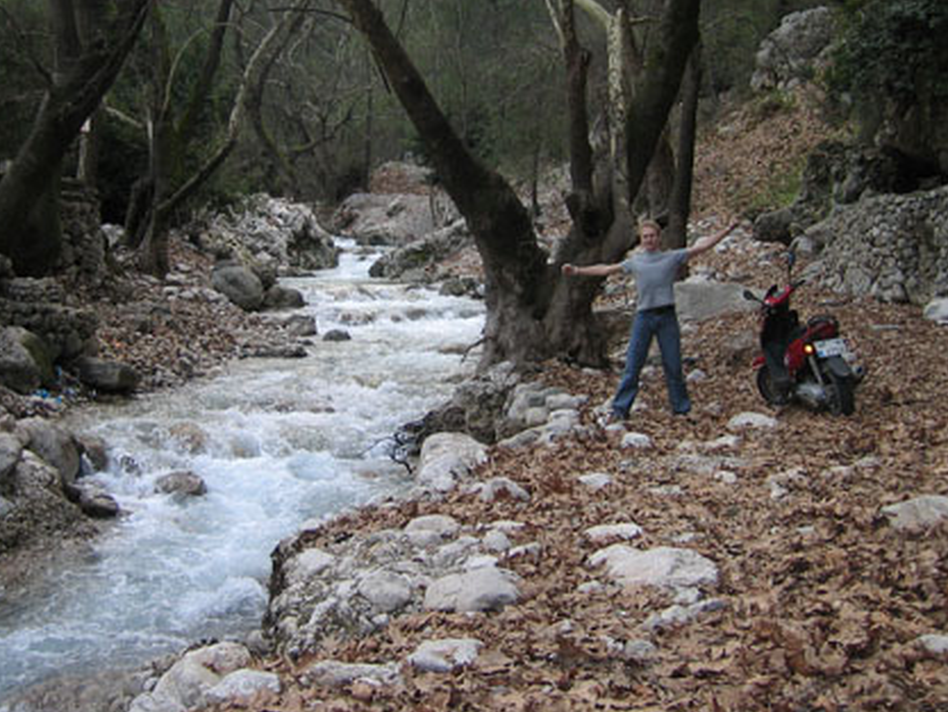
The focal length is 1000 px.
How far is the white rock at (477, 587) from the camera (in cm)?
405.3
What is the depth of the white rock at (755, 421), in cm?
690.2
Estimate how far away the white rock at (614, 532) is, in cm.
460.2
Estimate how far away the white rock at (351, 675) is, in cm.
348.6
